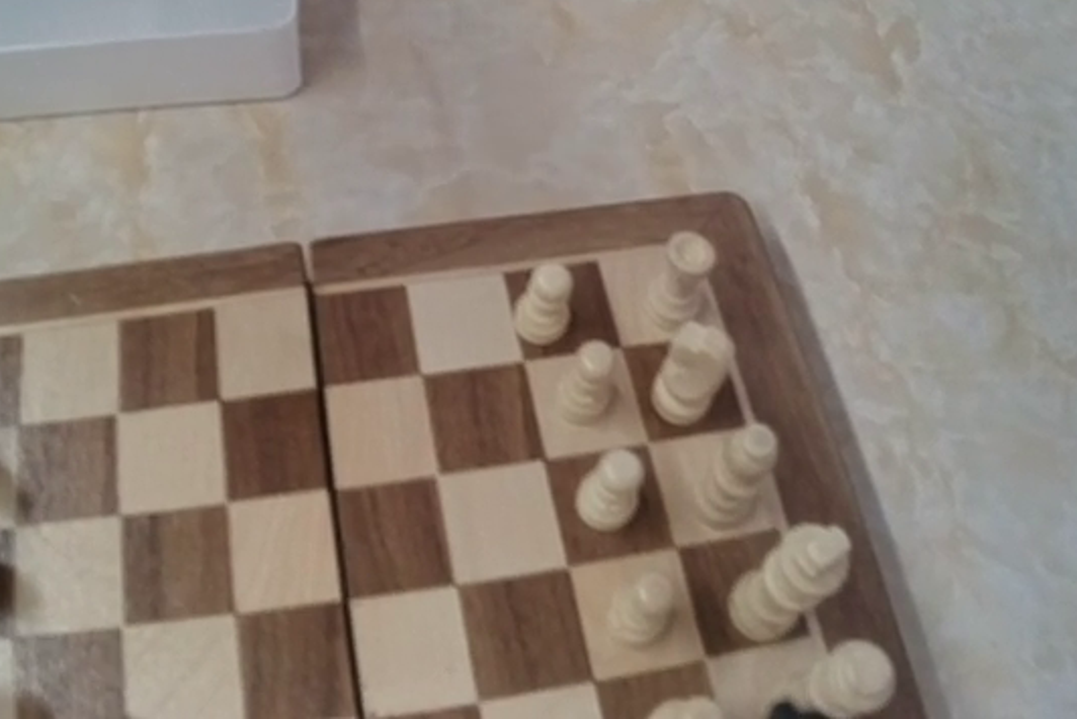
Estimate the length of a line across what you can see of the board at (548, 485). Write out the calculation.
True span ≈ 14.3 cm
Edge pixels: (338, 509), (839, 454)
Span in the image = √((839 - 338)² + (509 - 454)²) = 504 px
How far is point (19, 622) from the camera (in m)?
0.251
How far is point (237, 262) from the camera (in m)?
0.314
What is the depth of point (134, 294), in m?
0.307
